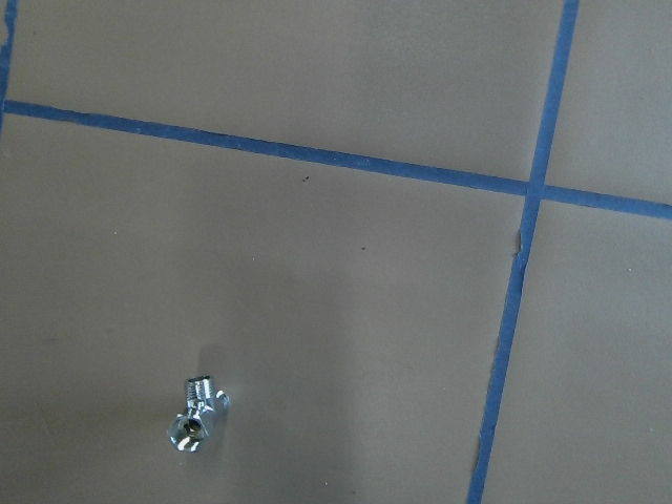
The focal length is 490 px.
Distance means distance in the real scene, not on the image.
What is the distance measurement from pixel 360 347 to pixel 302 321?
0.05m

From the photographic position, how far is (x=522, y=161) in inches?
13.33

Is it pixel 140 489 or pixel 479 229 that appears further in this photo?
pixel 140 489

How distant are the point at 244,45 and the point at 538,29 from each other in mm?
206

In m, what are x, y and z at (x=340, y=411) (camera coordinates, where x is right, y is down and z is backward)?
(0.002, 0.118, -0.356)

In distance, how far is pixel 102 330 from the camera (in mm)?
367

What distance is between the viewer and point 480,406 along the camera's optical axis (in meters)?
0.35

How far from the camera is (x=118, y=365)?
1.206 ft

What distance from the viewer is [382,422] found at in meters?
0.35

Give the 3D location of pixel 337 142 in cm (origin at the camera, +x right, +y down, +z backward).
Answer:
(0.0, -7.8, -34.8)

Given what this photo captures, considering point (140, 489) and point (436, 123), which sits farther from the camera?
point (140, 489)

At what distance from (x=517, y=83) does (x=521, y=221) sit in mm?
95

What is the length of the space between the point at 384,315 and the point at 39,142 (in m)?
0.29

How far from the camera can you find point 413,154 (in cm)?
34.4

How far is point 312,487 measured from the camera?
1.181 feet

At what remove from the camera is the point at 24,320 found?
0.37m

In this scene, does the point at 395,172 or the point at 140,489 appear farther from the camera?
the point at 140,489

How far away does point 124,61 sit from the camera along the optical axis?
357 millimetres

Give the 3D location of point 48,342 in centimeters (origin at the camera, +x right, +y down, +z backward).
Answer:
(-22.1, 7.1, -37.1)

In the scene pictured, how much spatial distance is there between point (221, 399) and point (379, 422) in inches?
4.68

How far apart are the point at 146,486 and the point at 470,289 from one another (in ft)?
0.94
